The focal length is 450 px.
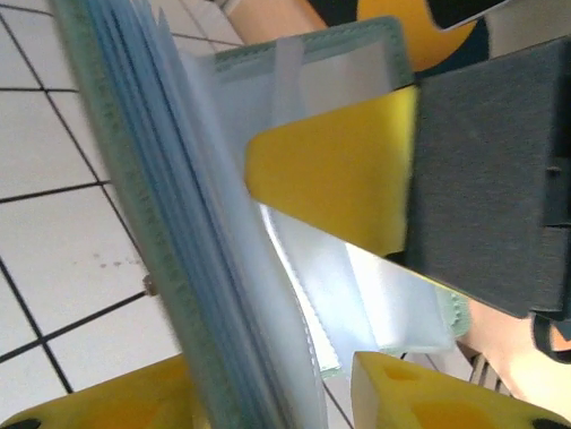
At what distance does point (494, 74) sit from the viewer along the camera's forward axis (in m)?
0.090

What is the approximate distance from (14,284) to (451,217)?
0.279 metres

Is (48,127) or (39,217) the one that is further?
(48,127)

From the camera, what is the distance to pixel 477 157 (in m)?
0.092

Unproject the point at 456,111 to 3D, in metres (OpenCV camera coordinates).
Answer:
(0.035, -0.021, 0.091)

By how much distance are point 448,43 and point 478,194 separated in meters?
0.619

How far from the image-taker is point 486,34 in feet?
1.994

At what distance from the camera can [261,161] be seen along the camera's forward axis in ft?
0.337

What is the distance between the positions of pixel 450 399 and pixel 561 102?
0.064 metres

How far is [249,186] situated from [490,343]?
687 millimetres

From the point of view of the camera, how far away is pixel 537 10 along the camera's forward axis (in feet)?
0.446

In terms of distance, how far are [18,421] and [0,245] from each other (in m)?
0.265

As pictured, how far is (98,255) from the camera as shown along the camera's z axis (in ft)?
1.083

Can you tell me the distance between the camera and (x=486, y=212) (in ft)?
0.306

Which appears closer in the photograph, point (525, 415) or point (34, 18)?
point (525, 415)

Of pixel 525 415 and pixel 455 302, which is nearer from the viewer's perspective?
pixel 525 415

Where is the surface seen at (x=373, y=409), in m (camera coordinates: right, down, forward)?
(0.015, 0.033, 0.077)

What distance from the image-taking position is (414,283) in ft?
0.488

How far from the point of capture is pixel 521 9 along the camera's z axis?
139 mm

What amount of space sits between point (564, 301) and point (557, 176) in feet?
0.096

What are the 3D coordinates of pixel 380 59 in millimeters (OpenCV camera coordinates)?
(28, -46, 134)

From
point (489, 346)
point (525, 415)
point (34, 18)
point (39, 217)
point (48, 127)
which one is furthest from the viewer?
point (489, 346)

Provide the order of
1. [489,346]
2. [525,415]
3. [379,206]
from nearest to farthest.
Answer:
[525,415] → [379,206] → [489,346]
